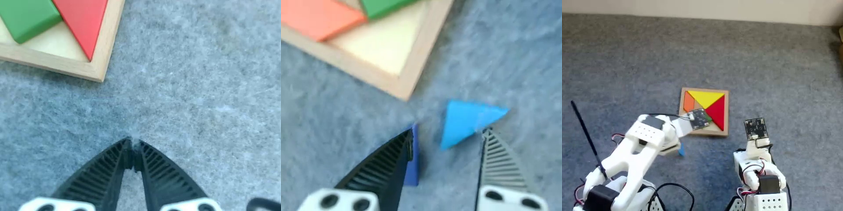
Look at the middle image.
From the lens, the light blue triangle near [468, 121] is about 12.3 cm away.
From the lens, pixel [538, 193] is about 7.7 cm away.
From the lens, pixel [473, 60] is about 11.7 cm away.
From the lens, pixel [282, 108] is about 15.1 cm away.
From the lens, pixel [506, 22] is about 10.8 cm away.
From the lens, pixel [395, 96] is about 12.4 cm away.
